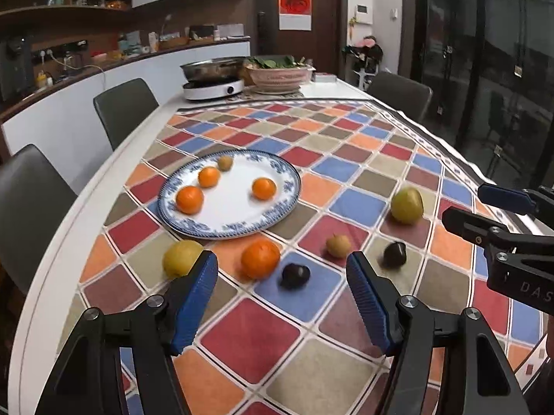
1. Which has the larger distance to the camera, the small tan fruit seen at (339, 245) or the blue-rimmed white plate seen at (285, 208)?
the blue-rimmed white plate
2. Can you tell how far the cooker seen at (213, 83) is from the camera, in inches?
31.2 in
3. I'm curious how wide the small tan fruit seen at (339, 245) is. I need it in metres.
0.029 m
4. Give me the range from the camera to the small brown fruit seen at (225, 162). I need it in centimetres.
39.2 cm
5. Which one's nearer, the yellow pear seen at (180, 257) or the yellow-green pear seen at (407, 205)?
the yellow pear
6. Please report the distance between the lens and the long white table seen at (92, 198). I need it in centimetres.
34.8 cm
